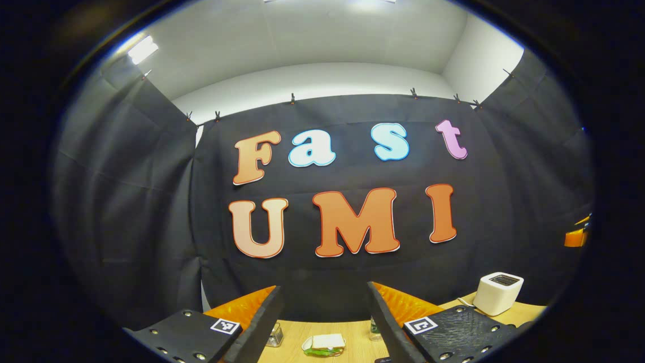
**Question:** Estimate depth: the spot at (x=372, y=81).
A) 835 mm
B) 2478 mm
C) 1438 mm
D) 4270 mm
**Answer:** C

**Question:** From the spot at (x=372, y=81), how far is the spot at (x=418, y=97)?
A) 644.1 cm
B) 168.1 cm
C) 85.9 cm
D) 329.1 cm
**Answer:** C

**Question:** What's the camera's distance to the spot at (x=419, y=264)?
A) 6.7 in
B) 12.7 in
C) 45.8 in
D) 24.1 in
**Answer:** D

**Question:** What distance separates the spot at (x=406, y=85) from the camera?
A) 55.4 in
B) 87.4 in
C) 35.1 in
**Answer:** A

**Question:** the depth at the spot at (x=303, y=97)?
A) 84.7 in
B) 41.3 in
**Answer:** B

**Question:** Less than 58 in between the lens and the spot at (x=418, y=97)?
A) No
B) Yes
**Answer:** B

